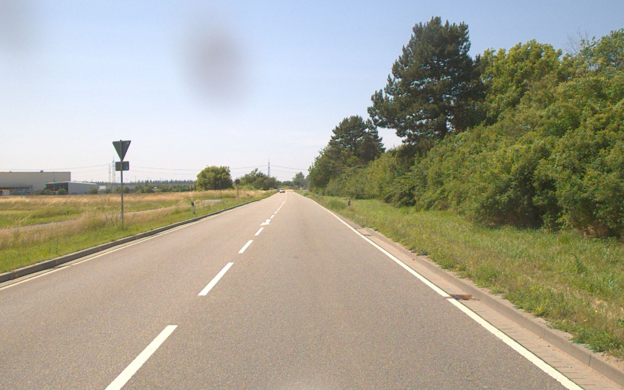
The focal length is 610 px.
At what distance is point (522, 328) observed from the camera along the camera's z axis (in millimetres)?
6789

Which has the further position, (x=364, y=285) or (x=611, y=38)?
(x=611, y=38)

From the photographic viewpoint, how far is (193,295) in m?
8.97

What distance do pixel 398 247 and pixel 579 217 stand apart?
4.94 m

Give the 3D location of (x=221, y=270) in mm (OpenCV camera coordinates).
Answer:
(-1733, 1391, 11756)

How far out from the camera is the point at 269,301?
841 cm

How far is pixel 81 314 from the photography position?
803 centimetres

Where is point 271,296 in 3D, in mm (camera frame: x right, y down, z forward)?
(-590, 1407, 8850)

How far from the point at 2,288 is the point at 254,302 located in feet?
18.2

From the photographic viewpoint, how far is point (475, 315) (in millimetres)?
7400

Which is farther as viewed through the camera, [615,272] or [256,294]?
[615,272]

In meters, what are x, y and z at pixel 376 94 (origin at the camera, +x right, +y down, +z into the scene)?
(4.49, -6.73, 42.52)

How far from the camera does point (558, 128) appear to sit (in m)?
19.2

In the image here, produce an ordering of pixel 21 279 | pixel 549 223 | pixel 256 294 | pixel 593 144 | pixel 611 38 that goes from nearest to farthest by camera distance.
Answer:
pixel 256 294 < pixel 21 279 < pixel 593 144 < pixel 549 223 < pixel 611 38

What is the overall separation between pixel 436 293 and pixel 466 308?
100 cm

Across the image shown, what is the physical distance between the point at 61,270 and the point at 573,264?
1047 centimetres

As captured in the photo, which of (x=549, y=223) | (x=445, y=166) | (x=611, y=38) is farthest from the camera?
(x=445, y=166)

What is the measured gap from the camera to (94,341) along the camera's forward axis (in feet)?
21.0

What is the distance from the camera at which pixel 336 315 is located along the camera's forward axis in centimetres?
751

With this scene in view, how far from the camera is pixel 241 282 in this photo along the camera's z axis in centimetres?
1029

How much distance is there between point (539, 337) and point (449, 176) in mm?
26256

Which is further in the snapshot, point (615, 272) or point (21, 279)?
point (21, 279)

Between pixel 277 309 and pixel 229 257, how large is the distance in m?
6.23
